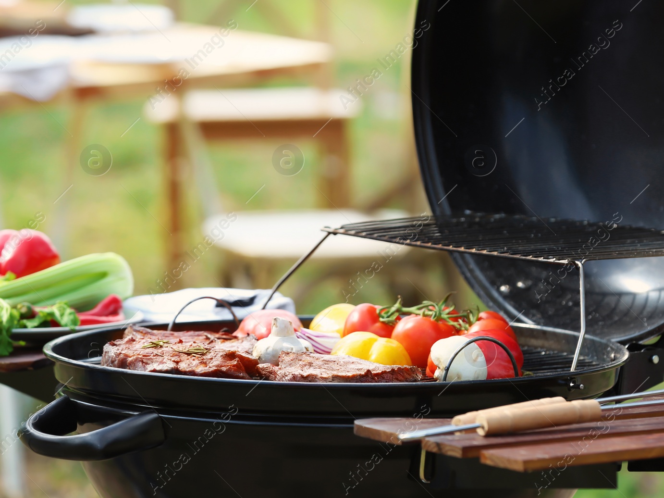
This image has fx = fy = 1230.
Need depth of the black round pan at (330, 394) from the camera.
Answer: Estimated at 118.7 cm.
